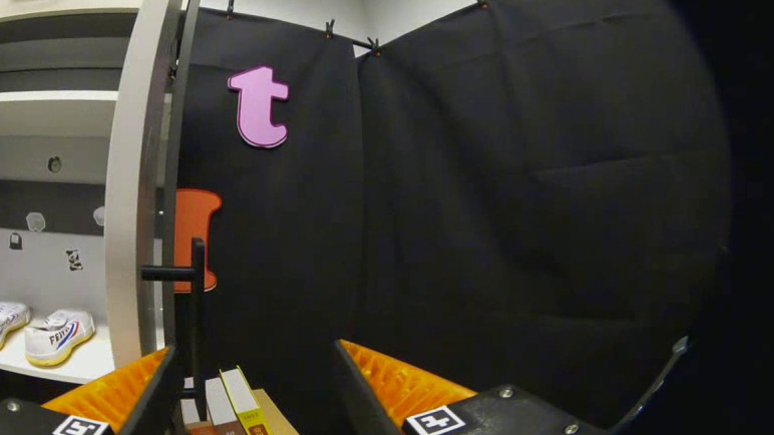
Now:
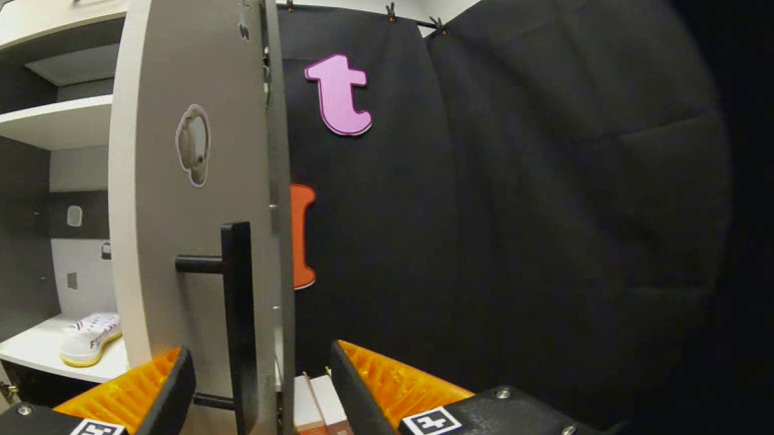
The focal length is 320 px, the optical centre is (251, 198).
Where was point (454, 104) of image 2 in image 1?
[375, 125]
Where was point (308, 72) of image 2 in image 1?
[231, 82]
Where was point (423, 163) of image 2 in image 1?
[332, 180]
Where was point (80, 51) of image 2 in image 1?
[18, 42]
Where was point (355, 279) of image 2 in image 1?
[252, 287]
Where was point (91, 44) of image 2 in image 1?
[29, 37]
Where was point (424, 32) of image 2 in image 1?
[358, 52]
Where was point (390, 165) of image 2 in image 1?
[297, 179]
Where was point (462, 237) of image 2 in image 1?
[366, 254]
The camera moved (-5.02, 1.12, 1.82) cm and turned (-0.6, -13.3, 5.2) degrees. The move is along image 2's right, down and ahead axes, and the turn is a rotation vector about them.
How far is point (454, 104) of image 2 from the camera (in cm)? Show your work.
Match in image 1: (375, 125)
Lens distortion: too large to triangulate
Depth by eye ≈ 76.2 cm
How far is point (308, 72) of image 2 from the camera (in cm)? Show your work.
Match in image 1: (231, 82)
Lens distortion: too large to triangulate
Depth by eye ≈ 74.2 cm
